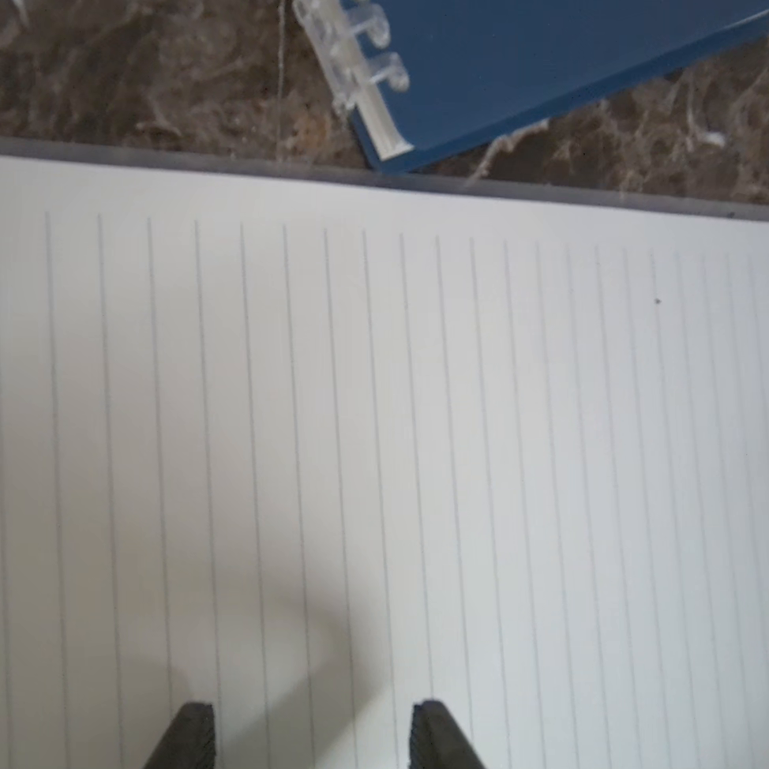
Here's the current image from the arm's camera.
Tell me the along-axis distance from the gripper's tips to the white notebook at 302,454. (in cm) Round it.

4

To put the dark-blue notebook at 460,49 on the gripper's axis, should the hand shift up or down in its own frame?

up

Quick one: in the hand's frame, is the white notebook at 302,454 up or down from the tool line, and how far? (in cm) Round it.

up by 3

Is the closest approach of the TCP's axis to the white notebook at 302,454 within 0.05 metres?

yes

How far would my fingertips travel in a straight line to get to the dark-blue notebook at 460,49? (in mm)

138

